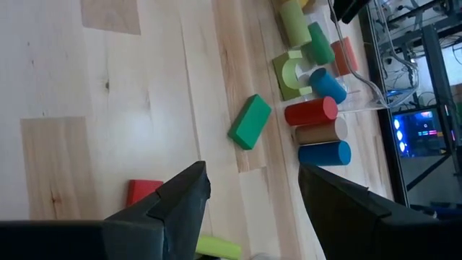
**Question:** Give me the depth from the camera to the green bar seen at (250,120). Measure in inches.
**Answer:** Approximately 10.4 inches.

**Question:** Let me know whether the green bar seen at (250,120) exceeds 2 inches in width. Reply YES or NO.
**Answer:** NO

